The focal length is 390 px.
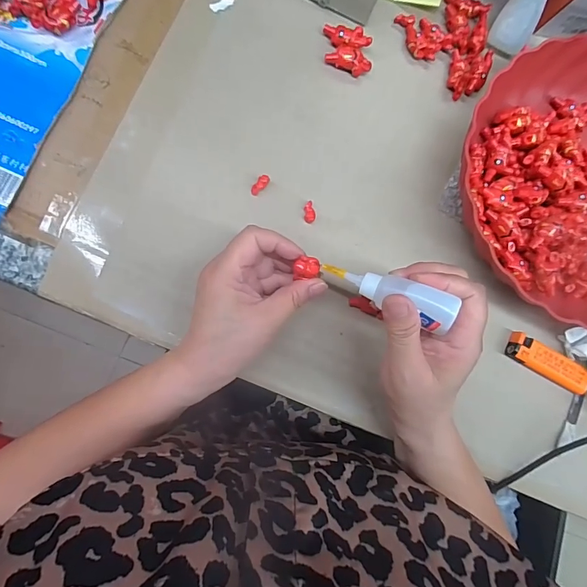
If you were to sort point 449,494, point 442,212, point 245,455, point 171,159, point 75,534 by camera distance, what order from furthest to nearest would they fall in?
point 442,212
point 171,159
point 449,494
point 245,455
point 75,534

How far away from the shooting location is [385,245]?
0.34 m

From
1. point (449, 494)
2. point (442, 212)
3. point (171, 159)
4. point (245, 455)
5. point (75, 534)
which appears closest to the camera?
point (75, 534)

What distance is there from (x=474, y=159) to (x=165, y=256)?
0.28 meters

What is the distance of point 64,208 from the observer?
0.30 meters

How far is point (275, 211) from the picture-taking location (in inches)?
13.03

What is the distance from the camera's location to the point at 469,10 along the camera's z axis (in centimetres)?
36.6

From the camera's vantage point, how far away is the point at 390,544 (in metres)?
0.21

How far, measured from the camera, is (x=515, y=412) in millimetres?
348

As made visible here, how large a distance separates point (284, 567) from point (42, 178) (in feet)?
1.03

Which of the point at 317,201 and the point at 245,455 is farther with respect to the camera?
the point at 317,201

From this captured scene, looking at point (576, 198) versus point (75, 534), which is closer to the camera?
point (75, 534)

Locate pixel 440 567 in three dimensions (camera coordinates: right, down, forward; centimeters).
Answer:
(8.0, 14.9, 21.3)

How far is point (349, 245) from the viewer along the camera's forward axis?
0.34 m

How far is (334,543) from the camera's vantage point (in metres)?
0.20

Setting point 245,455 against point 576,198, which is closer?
point 245,455

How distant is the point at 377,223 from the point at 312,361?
0.13 m

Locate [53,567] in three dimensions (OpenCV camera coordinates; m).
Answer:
(-0.104, 0.119, 0.169)

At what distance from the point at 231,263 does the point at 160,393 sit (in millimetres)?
103

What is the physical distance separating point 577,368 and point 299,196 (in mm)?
291

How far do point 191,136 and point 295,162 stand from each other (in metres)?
0.09

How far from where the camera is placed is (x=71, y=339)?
3.184 feet

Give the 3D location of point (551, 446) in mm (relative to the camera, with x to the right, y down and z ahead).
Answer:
(232, 138, 351)
